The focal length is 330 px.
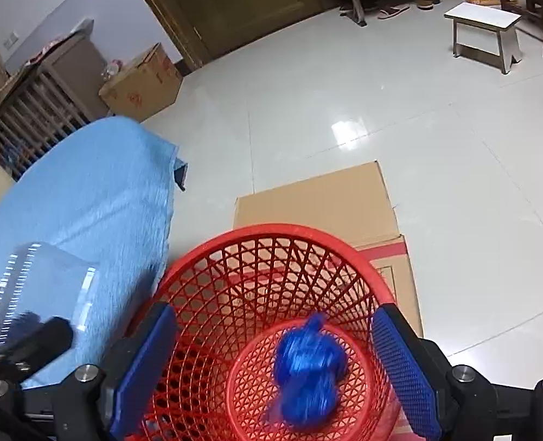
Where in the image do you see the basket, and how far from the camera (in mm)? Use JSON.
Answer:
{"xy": [266, 241], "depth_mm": 295}

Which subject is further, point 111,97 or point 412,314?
point 111,97

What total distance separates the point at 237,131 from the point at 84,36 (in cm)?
167.2

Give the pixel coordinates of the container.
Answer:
(49, 289)

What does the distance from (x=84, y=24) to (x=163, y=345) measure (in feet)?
9.032

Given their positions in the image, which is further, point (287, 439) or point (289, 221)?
point (289, 221)

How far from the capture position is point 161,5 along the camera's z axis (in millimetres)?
1994

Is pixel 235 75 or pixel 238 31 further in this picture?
pixel 238 31

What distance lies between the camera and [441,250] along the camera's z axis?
0.773m

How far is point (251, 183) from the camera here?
1263 millimetres

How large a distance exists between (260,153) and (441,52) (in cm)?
98.4

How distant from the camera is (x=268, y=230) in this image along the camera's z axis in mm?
287

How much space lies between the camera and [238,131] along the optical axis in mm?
1536

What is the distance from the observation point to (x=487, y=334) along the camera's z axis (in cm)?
59.7

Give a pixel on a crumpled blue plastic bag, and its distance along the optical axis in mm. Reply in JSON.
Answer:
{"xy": [307, 376], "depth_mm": 272}

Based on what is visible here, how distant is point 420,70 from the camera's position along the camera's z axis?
1247 mm

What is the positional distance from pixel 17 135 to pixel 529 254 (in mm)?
2903

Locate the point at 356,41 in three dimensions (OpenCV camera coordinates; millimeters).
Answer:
(477, -1006, 1642)

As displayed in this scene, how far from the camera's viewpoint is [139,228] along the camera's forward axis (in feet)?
0.987

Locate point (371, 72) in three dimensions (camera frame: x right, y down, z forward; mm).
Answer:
(463, -678, 1381)
